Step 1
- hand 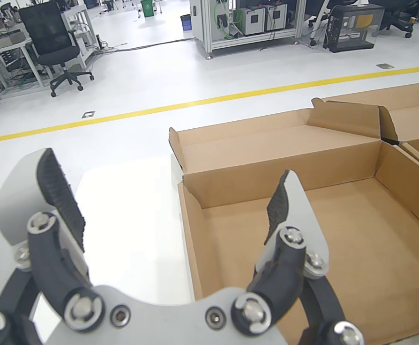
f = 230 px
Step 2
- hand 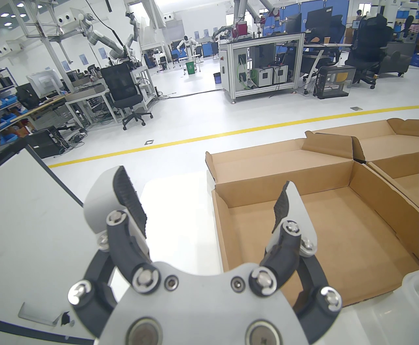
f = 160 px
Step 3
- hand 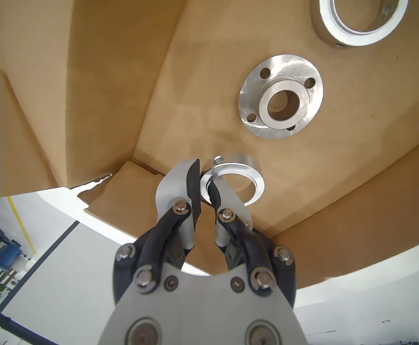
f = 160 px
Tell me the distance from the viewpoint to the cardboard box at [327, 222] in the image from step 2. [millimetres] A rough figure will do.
296 mm.

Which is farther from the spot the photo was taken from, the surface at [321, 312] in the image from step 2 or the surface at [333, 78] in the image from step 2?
The surface at [333, 78] in the image from step 2.

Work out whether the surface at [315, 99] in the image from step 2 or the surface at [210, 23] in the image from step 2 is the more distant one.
The surface at [210, 23] in the image from step 2.

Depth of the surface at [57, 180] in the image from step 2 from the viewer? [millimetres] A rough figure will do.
464 mm.

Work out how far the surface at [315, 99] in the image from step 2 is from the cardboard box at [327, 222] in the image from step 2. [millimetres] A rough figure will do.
2976 mm.

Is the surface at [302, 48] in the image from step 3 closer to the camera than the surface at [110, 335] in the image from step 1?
No.

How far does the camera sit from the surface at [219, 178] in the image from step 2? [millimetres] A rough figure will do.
378 mm.

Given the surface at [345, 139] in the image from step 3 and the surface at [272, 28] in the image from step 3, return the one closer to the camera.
The surface at [272, 28] in the image from step 3.

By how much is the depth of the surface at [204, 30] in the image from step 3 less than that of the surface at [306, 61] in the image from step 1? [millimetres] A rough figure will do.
2480 mm.

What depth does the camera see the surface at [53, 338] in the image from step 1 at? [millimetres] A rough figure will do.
50 mm.

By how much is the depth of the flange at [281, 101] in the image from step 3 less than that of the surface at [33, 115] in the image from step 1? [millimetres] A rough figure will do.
2039 mm.

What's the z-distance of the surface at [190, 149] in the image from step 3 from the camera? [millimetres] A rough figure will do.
154 mm.

